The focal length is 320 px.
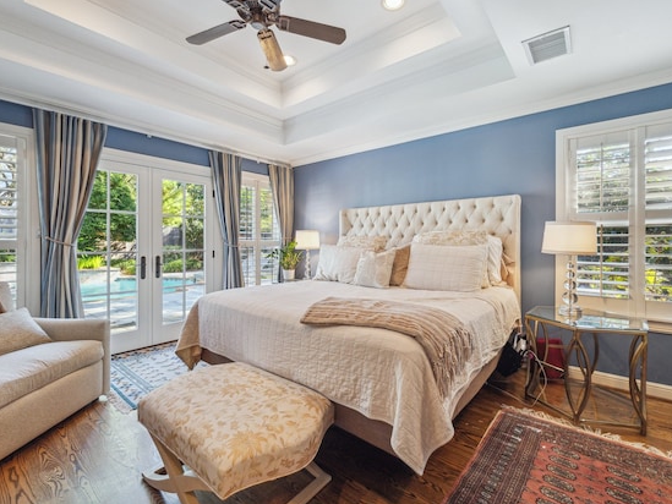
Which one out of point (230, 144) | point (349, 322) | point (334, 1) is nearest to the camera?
point (349, 322)

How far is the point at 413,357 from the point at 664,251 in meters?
2.47

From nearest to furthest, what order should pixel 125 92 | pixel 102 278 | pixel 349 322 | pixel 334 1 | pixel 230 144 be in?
pixel 349 322 < pixel 334 1 < pixel 125 92 < pixel 102 278 < pixel 230 144

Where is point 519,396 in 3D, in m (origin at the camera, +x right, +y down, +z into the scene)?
(1.44, 1.14, 2.49)

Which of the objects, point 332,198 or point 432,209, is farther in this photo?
point 332,198

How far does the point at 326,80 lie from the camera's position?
3.22 metres

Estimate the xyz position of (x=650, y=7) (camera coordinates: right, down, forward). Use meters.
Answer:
(1.81, -1.40, 1.77)

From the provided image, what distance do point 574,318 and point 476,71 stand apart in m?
2.13

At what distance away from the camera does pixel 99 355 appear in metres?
2.46

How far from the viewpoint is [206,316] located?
2.62m

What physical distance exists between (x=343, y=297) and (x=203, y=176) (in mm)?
2872

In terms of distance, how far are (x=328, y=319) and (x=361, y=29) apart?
243cm

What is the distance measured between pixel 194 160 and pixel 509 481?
4352mm

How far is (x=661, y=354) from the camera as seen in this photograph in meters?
2.46

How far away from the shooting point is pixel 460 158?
3444 millimetres

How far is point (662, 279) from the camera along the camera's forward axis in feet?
7.99

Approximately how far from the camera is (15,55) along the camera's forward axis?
233cm

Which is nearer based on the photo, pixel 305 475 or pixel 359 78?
pixel 305 475

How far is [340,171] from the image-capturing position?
15.0 feet

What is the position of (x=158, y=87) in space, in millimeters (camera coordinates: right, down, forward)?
(-1654, -1540, 3030)

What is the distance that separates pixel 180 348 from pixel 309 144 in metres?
2.83

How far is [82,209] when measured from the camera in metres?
3.18

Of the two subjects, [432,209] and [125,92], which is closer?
[125,92]
